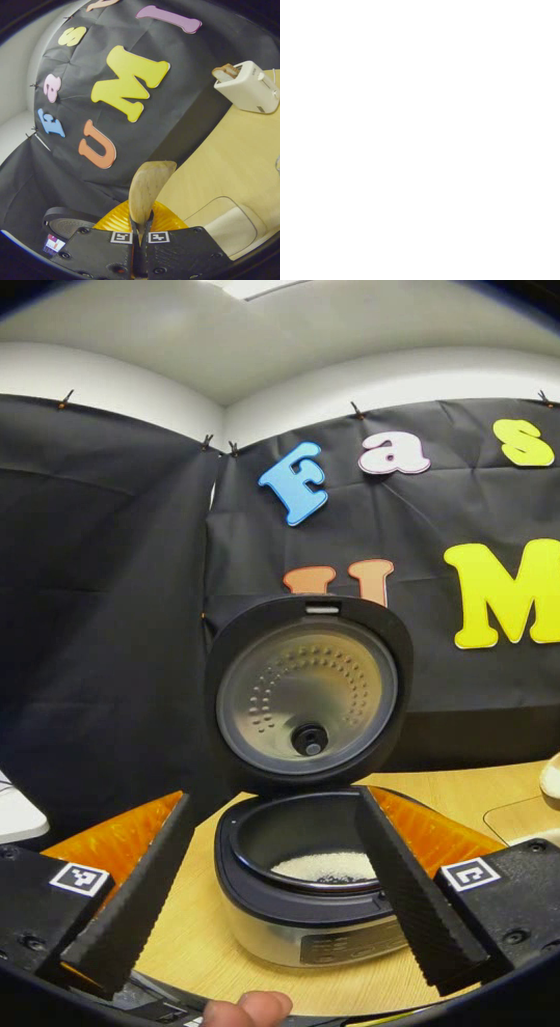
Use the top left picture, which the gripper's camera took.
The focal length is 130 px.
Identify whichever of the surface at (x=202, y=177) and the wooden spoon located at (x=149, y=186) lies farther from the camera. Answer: the surface at (x=202, y=177)
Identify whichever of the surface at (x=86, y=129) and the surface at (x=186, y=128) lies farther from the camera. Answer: the surface at (x=86, y=129)
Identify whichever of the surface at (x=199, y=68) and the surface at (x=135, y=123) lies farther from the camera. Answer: the surface at (x=135, y=123)
